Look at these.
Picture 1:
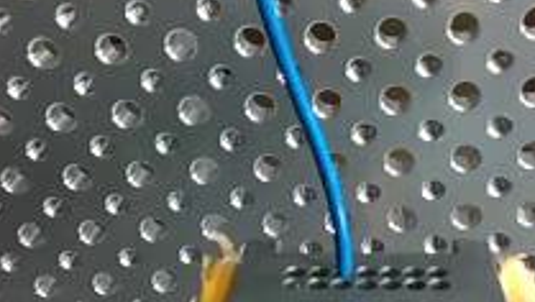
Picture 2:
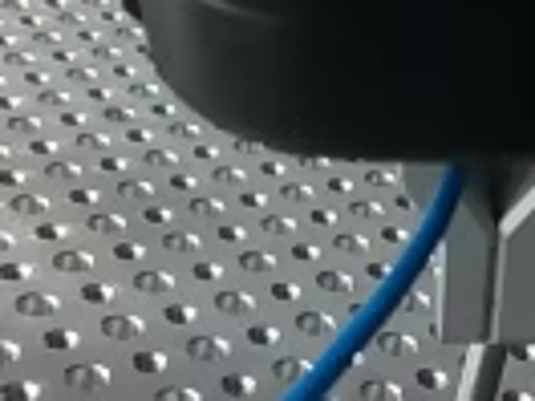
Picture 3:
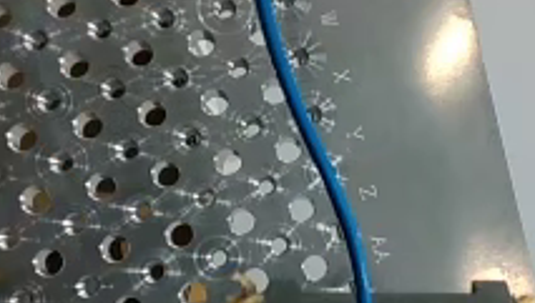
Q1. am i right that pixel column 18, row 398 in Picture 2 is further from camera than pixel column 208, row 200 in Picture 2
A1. no

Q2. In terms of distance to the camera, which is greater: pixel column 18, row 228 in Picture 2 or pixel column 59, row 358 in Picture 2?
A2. pixel column 18, row 228 in Picture 2

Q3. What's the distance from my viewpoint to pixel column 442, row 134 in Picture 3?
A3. 25.2 cm

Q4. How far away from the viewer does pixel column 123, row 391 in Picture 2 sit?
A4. 26.0 cm

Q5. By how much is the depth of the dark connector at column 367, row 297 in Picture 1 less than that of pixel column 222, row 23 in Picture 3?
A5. 14.5 cm

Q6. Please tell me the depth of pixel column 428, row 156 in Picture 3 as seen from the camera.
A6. 25.1 cm

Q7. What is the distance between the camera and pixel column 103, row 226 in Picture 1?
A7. 25.6 cm

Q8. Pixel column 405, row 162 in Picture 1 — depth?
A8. 23.5 cm

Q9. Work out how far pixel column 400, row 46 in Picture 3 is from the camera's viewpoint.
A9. 25.7 cm

